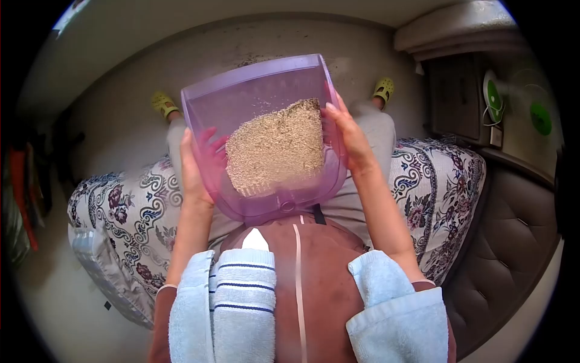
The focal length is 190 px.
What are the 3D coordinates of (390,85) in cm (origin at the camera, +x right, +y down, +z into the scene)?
(50.8, -51.5, 68.7)

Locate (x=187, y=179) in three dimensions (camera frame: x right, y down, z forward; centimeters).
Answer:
(-14.8, -1.8, 25.4)

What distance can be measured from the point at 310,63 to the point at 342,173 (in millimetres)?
207

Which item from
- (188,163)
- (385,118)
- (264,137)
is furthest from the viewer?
(385,118)

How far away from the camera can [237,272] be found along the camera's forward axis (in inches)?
6.43

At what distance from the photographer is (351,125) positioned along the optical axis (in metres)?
0.257

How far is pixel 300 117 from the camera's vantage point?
315 millimetres

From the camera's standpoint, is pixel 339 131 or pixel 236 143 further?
pixel 236 143

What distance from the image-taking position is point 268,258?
18.4 centimetres

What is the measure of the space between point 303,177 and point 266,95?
16.3 cm

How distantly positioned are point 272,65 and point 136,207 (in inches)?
20.85

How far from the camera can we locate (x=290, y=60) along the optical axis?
26.9 cm

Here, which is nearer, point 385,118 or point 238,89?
point 238,89

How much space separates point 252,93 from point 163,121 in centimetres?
60.9

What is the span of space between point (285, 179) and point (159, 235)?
433 millimetres

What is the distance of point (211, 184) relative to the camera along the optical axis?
27.6 centimetres

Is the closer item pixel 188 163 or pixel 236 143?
pixel 188 163

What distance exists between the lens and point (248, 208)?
387mm

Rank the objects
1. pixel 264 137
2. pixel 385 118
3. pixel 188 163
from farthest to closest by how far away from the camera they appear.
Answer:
pixel 385 118 → pixel 264 137 → pixel 188 163

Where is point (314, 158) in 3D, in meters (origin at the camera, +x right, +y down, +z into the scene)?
(0.052, -0.062, 0.335)

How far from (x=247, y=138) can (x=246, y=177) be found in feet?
0.247

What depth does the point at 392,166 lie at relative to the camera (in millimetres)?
479

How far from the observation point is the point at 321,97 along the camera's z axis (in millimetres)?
309
